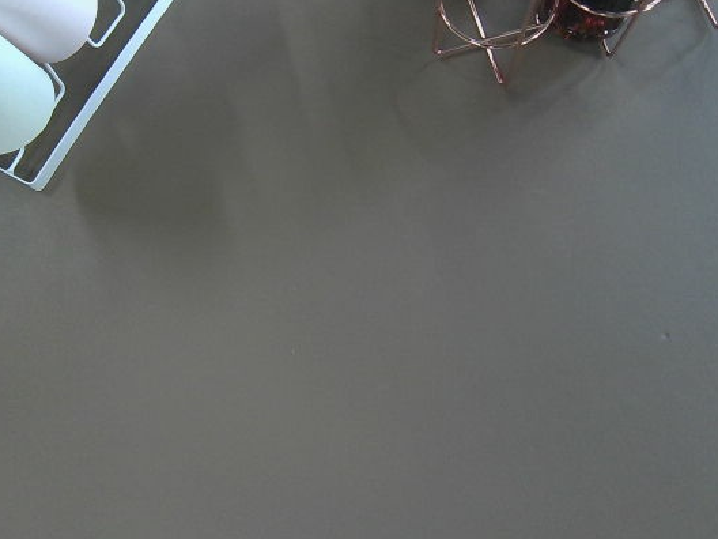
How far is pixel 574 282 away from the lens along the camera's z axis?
470mm

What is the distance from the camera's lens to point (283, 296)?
47.6 cm

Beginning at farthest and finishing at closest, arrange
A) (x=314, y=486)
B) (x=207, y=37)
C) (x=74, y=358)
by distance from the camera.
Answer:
1. (x=207, y=37)
2. (x=74, y=358)
3. (x=314, y=486)

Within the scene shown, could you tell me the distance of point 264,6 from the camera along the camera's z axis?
54.1 cm

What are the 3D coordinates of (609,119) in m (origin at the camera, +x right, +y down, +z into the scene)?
(0.194, -0.117, 0.501)

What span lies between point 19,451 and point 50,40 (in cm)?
29.5

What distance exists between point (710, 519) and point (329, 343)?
281mm

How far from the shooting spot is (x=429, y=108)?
51.0 centimetres

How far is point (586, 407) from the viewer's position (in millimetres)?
446

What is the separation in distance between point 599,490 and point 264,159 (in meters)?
0.344

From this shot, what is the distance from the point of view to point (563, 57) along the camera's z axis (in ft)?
1.694

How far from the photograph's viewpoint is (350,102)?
20.26 inches

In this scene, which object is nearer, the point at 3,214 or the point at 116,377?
the point at 116,377

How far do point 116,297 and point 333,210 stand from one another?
0.181 m

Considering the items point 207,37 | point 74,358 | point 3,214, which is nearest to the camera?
point 74,358

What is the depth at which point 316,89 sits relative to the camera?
1.704ft

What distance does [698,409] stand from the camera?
0.443 m

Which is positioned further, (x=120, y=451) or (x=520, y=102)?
(x=520, y=102)

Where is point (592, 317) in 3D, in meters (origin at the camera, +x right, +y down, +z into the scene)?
(0.168, 0.035, 0.462)

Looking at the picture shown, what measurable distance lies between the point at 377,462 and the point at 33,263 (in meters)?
0.308

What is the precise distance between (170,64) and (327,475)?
0.357m

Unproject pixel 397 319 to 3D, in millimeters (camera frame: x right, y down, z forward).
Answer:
(29, 37, 468)

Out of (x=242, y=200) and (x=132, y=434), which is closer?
(x=132, y=434)
